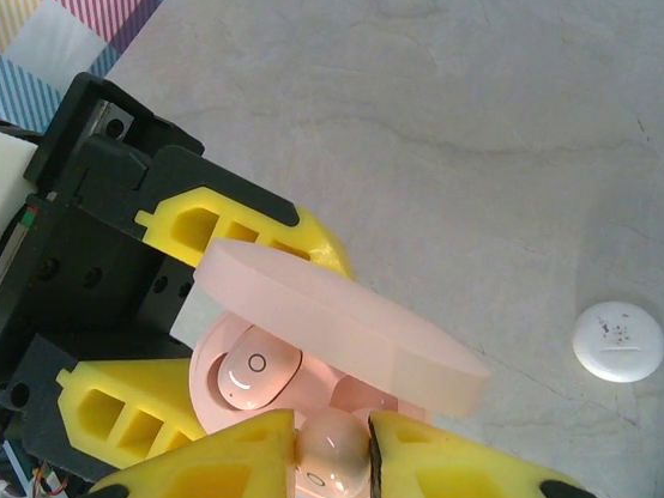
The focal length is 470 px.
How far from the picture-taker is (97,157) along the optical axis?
0.383 ft

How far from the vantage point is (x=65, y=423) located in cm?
11.1

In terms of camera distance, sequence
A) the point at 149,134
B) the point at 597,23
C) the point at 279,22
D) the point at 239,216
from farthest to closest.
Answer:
the point at 279,22
the point at 597,23
the point at 149,134
the point at 239,216

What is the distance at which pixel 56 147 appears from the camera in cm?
12.4

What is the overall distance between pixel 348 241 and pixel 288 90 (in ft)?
0.558

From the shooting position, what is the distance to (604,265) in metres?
0.317

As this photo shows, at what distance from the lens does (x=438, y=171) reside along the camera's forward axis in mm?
378

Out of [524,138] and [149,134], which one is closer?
[149,134]

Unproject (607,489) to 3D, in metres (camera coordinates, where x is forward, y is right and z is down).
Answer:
(0.284, 0.168, 0.146)

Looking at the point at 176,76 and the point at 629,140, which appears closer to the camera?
the point at 629,140

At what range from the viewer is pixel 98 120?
12.8 centimetres

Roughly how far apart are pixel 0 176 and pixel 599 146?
0.357m

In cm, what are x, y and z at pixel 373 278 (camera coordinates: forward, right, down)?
(37.4, 3.3, 2.3)

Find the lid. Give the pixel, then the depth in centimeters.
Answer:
(343, 328), 7.3 centimeters

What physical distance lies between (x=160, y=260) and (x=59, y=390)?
0.053 meters

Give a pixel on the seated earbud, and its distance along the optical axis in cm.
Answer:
[257,370], 10.5 cm

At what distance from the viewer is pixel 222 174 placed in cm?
11.6

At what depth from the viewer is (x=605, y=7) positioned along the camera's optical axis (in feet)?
1.191

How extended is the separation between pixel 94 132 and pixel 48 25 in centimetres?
54.4
